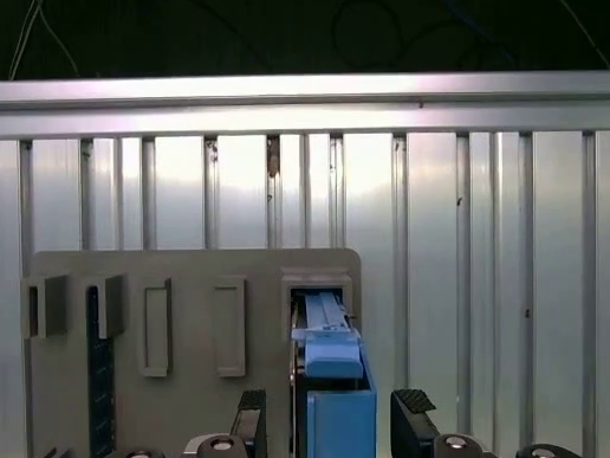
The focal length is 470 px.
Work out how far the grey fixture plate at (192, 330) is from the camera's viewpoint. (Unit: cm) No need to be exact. Estimated at 29 cm.
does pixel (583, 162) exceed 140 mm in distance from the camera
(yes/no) Yes
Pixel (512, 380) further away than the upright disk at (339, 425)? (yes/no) Yes
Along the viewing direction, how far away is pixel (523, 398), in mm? Around 302 mm.
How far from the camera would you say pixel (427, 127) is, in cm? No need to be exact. Around 30 cm.
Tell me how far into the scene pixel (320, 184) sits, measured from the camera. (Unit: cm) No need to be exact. Roughly 30 cm.
